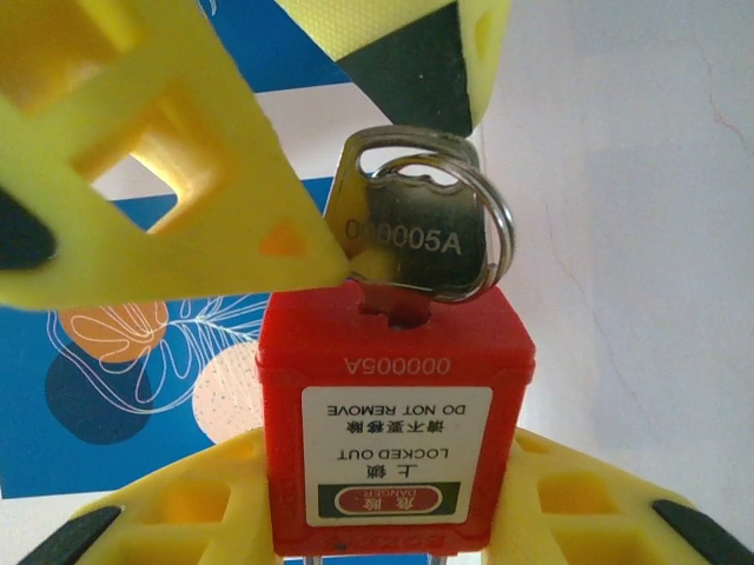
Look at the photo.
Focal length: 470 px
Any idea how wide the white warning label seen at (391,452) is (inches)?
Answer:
1.0 inches
